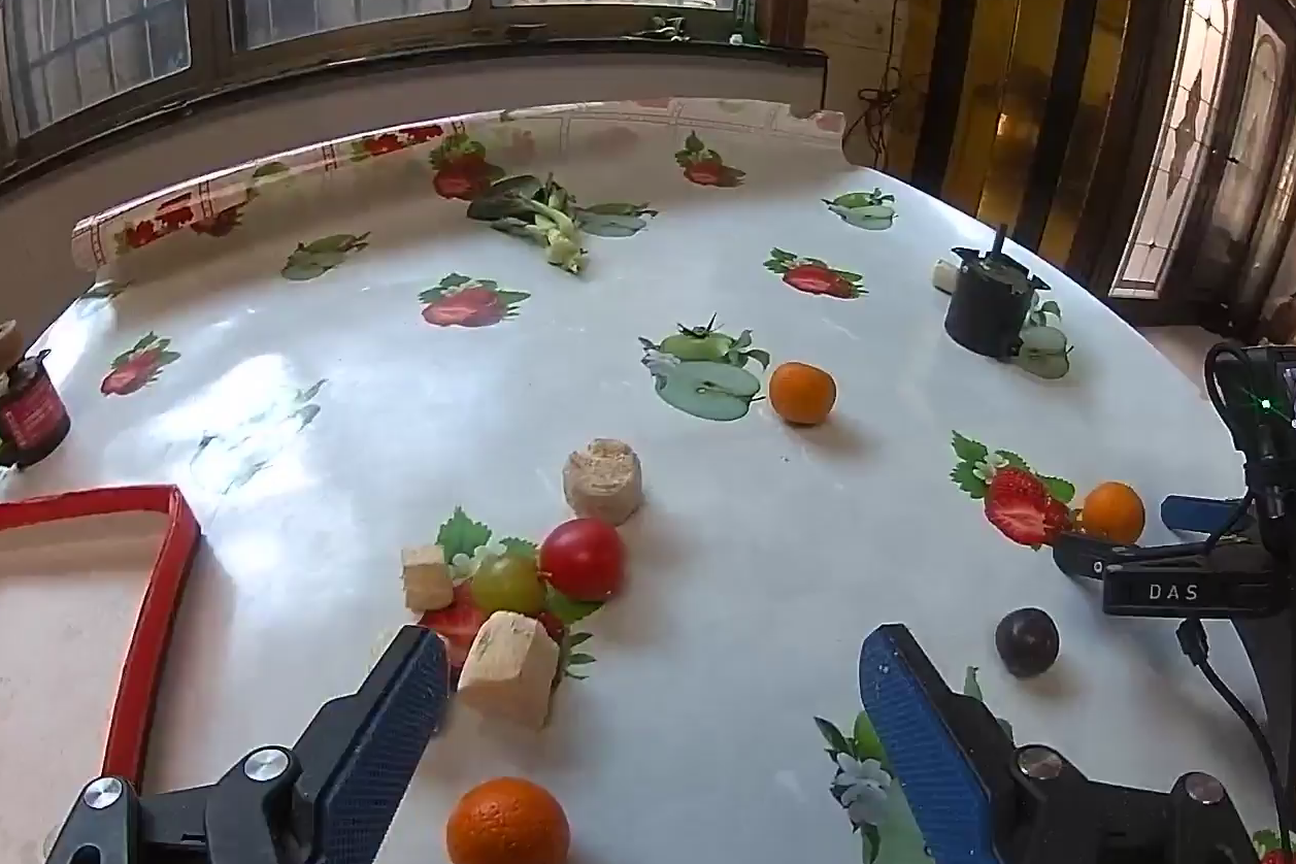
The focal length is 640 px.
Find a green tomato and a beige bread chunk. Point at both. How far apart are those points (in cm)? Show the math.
Green tomato: at (508, 579), depth ≈ 23.2 cm
Beige bread chunk: at (600, 477), depth ≈ 27.2 cm
Difference across the image ≈ 4.9 cm
Depth difference = 27.2 − 23.2 = 4.0 cm
Straight-line distance = √(difference across the image² + depth difference²) = √(4.9² + 4.0²) = 6.3 cm
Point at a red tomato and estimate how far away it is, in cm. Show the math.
Position in the image: (583, 557)
Edge pixels: (538, 559), (624, 559)
Apparent span = 624 − 538 = 86 px
Physical span ≈ 3.3 cm
Depth = focal length × physical span ÷ apparent span = 640 × 3.3 ÷ 86 = 24.6 cm
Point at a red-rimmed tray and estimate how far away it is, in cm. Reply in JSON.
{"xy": [107, 566], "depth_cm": 21.9}
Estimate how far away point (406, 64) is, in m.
1.056
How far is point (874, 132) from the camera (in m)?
1.427
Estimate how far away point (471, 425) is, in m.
0.335
